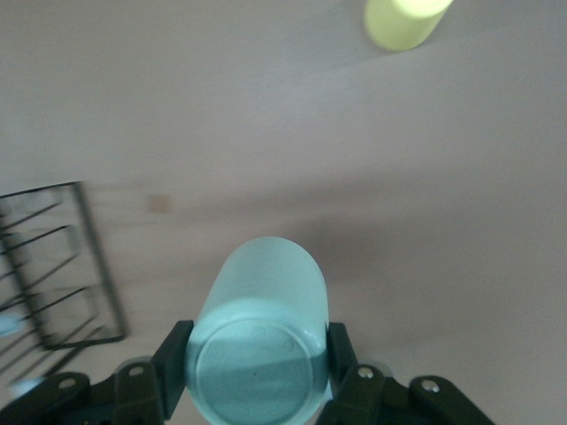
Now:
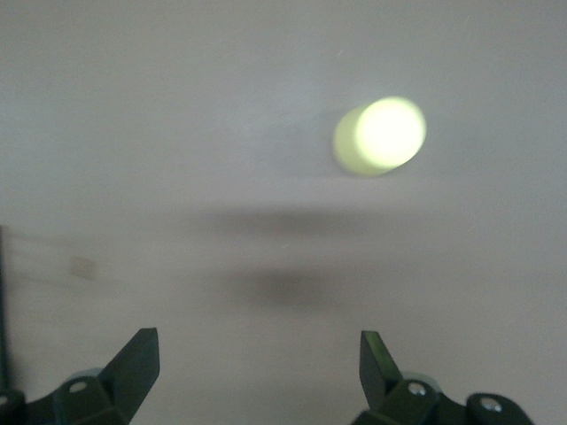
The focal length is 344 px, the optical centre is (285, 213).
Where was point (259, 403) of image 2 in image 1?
[343, 294]
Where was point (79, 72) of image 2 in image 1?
[111, 18]
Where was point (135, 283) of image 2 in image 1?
[207, 207]
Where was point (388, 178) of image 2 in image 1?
[427, 45]
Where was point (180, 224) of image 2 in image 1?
[236, 141]
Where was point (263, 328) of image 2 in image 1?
[333, 223]
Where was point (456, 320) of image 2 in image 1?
[521, 174]
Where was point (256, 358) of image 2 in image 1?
[332, 252]
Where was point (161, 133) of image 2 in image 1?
[199, 57]
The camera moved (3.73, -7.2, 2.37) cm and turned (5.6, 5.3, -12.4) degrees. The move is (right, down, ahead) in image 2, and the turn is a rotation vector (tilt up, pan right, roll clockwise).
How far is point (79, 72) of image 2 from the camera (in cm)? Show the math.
In image 1: (111, 18)
Lens distortion: small
Corrected for the turn = (111, 18) rotated by (-5.6, -5.3, 12.4) degrees = (123, 17)
Parallax in y = 17 - 72 = -55 px
Pixels from centre = 17 - 213 = -196 px
Depth = (focal length * move down - pixels from centre * move ahead) / parallax = (344 * (-7.2) - (-196) * 2.37) / (-55) = (-2476.8 - (-464.52)) / (-55) = -2012.28 / (-55) = 36.6 cm
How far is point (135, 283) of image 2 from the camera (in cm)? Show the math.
In image 1: (207, 207)
Lens distortion: small
Corrected for the turn = (207, 207) rotated by (-5.6, -5.3, 12.4) degrees = (172, 220)
Parallax in y = 220 - 283 = -63 px
Pixels from centre = 220 - 213 = 7 px
Depth = (focal length * move down - pixels from centre * move ahead) / parallax = (344 * (-7.2) - 7 * 2.37) / (-63) = (-2476.8 - 16.59) / (-63) = -2493.39 / (-63) = 39.6 cm
